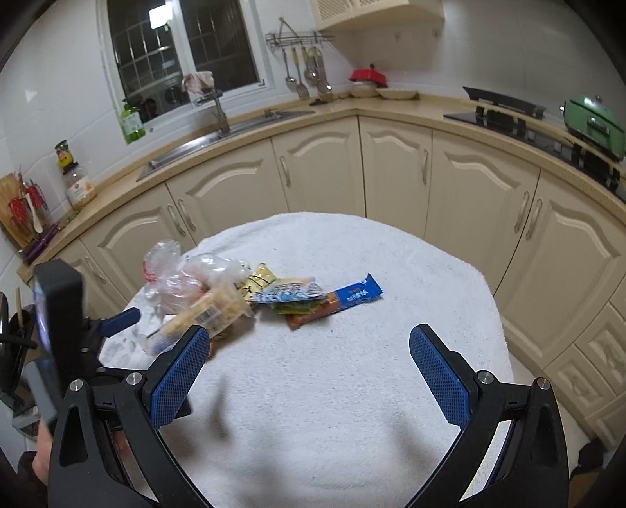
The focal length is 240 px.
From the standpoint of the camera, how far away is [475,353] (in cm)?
18.4

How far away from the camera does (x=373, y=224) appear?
376mm

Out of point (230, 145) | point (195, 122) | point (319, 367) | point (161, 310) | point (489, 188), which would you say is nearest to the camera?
point (319, 367)

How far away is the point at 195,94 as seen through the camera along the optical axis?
0.950m

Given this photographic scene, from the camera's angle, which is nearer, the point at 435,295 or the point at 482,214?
the point at 435,295

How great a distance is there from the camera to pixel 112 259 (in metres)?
0.722

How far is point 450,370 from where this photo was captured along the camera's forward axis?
0.068 metres

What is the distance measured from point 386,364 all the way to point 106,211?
0.937m

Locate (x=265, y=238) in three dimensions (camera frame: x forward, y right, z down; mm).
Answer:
(397, -68, -30)

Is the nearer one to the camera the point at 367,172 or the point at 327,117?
the point at 327,117

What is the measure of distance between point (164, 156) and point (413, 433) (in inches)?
50.42

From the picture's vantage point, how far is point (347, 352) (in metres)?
0.229

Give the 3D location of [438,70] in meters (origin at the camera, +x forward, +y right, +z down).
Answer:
(0.883, 0.728, -1.030)

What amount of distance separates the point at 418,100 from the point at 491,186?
0.800 metres

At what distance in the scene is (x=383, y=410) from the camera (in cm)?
17.6

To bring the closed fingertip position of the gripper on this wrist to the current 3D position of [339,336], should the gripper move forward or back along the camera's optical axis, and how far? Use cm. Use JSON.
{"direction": "forward", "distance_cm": 11.6}

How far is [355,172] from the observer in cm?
112.2

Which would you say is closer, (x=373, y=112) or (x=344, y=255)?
(x=344, y=255)

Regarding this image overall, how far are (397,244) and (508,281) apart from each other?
2.206ft

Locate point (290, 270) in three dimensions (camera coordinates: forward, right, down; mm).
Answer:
(332, -22, 20)

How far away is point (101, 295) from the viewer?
754mm

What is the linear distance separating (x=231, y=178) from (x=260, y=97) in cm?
76.2

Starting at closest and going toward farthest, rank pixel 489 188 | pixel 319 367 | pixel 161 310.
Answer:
pixel 319 367, pixel 161 310, pixel 489 188

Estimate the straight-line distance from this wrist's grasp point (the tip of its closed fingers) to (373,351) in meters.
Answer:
0.129

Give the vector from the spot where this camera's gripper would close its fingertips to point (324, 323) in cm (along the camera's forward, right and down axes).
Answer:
(13.2, 1.9, 3.9)

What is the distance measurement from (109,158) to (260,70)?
101.2 centimetres

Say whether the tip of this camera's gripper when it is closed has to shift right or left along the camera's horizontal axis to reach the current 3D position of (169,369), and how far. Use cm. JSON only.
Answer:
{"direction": "left", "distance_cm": 5.2}
